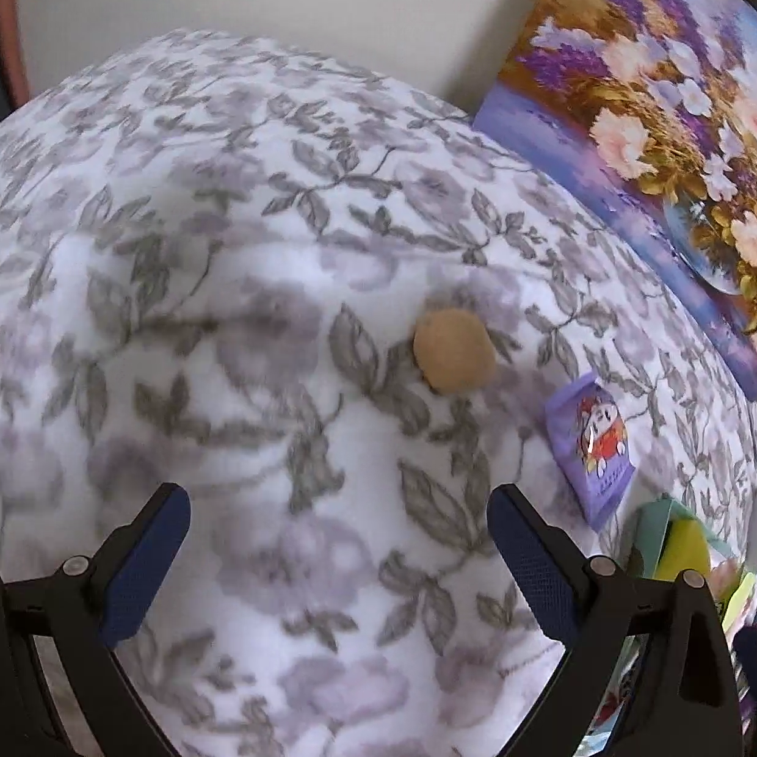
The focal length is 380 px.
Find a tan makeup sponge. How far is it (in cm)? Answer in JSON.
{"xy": [451, 345], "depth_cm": 20.4}
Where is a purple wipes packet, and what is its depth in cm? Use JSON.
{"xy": [586, 430], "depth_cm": 18.5}
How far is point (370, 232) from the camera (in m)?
0.239
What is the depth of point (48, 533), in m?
0.139
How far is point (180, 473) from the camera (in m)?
0.166
